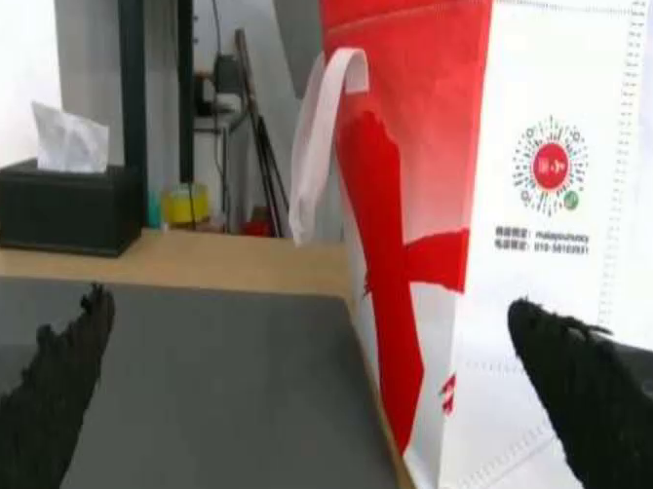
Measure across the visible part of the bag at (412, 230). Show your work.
True span ≈ 22.5 cm
Edge pixels: (290, 221), (623, 248)
Span in pixels = sqrt((623 - 290)^2 + (248 - 221)^2) = 334 px
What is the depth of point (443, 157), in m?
0.299
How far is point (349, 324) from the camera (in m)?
0.598
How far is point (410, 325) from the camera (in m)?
0.333
